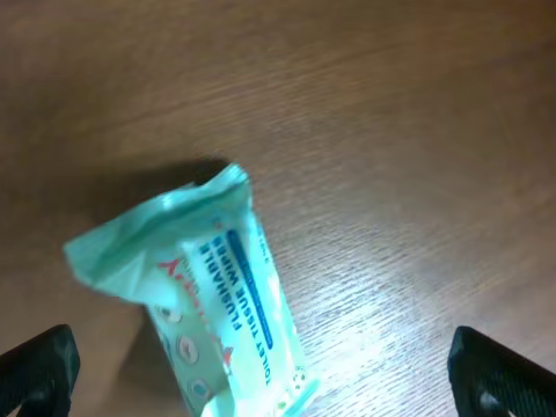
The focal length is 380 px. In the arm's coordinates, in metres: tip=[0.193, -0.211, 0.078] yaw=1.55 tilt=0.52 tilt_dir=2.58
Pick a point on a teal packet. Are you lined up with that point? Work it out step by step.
Teal packet: at (178, 256)
Spot straight below the gripper: (232, 308)
Offset right in the image: about -0.019 m
Offset up in the image: about 0.019 m
Image right, in the arm's axes = (cos(yaw), sin(yaw)) = (cos(1.55), sin(1.55)) = (0.021, 1.000)
Image up, in the arm's axes = (-sin(yaw), cos(yaw)) = (-1.000, 0.021)
Move = offset right * image right + offset up * image up = -0.019 * (0.021, 1.000) + 0.019 * (-1.000, 0.021) = (-0.019, -0.019) m
New position = tip + move = (0.193, -0.211) + (-0.019, -0.019) = (0.174, -0.230) m
Length of the move = sqrt((-0.019)^2 + (-0.019)^2) = 0.027 m
Lined up (within 0.02 m)? 0.027 >= 0.02, so no
